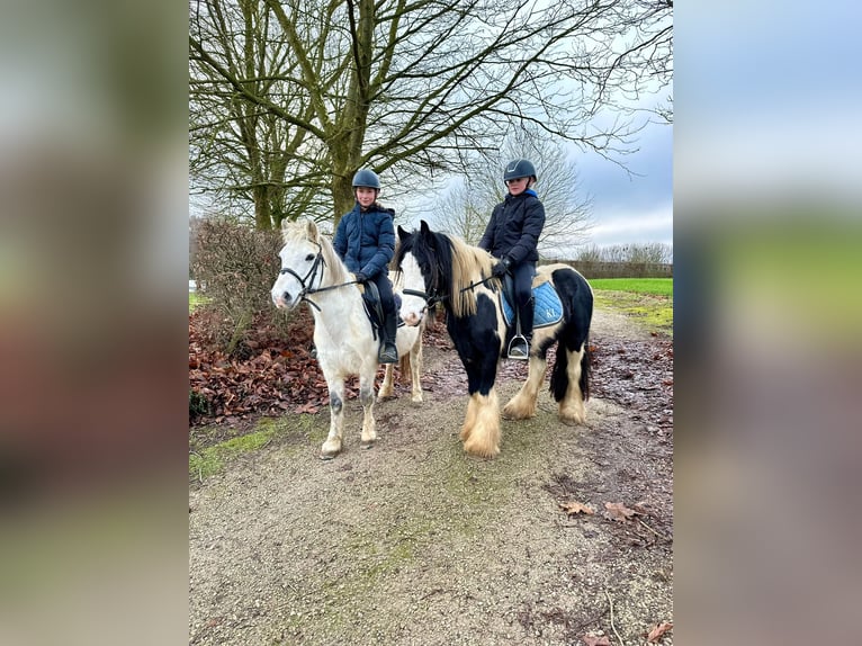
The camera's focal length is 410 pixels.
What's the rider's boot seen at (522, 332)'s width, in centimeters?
about 12cm
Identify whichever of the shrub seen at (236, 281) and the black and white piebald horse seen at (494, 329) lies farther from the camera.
the shrub
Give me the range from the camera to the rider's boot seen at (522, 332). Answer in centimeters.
about 307cm
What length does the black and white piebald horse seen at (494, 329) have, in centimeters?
about 186cm
